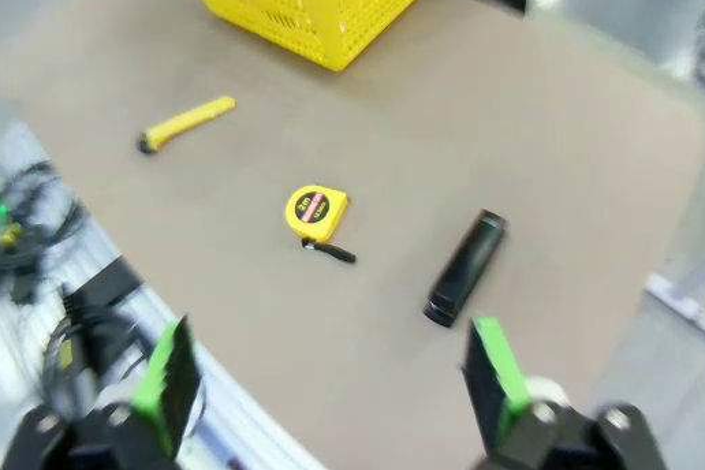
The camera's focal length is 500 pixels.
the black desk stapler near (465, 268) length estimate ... 12.1 cm
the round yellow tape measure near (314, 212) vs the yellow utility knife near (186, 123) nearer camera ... The round yellow tape measure
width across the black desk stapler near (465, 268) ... 3.5 cm
